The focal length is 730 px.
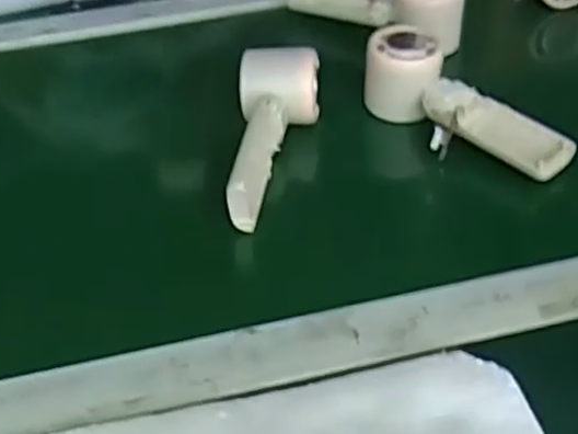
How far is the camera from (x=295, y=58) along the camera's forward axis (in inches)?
21.16

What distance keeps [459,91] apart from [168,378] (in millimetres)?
301

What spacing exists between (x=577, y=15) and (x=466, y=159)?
260 millimetres

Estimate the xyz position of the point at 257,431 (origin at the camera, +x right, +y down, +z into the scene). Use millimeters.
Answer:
(-15, 103, 352)

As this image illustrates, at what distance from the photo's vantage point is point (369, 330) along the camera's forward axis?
40.8 cm

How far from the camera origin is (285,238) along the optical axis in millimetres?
541

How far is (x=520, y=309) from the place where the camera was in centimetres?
41.7

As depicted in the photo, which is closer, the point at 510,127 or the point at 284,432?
the point at 284,432

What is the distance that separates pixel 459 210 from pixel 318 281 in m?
0.113

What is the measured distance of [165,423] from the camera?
35.7cm

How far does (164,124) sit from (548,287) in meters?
0.461

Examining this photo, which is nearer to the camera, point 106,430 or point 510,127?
point 106,430

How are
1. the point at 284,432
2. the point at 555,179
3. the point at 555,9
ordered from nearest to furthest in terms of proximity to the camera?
the point at 284,432, the point at 555,179, the point at 555,9

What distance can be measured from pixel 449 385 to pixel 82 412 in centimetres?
18.8

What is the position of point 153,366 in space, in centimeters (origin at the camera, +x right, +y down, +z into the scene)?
(-7.4, 8.1, 39.6)

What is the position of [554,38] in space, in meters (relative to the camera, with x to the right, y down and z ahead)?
(0.250, -0.168, 0.699)

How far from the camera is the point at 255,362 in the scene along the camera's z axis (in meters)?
0.400

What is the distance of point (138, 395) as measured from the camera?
38.4 cm

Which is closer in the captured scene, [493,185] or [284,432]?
[284,432]

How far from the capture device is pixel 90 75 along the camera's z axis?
2.467 feet

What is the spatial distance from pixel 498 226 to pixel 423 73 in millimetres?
122

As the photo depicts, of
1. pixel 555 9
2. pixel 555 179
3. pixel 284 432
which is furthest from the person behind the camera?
pixel 555 9

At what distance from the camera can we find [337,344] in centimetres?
40.5
